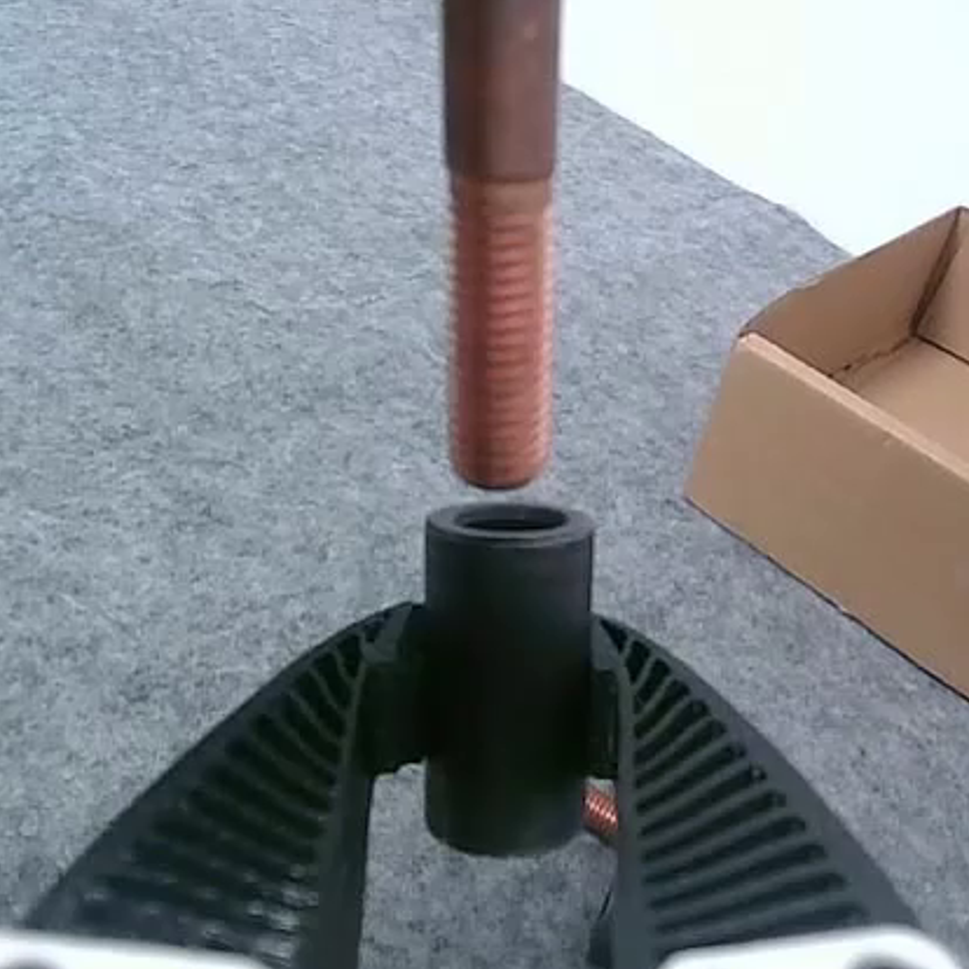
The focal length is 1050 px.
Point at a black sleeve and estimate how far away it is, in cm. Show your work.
Pixel: (509, 572)
Opposite edges: (434, 677), (591, 679)
Span in the image = sqrt((591 - 434)^2 + (679 - 677)^2) = 157 px
Real span ≈ 1.8 cm
Depth = focal length * real span / span in the image = 1050 * 1.8 / 157 = 12.0 cm
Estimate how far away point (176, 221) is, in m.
0.429
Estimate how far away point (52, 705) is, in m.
0.254
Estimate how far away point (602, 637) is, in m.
0.128
